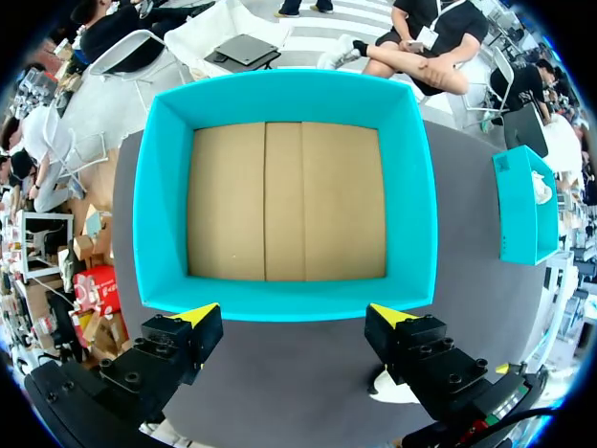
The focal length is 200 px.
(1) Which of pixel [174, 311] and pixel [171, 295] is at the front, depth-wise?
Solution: pixel [174, 311]
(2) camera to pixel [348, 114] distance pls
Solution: ~304 mm
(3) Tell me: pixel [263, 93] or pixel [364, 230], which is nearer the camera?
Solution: pixel [263, 93]
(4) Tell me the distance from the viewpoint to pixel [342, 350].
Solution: ~334 mm
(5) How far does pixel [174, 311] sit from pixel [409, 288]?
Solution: ~314 mm
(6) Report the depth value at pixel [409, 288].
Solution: ~250 mm
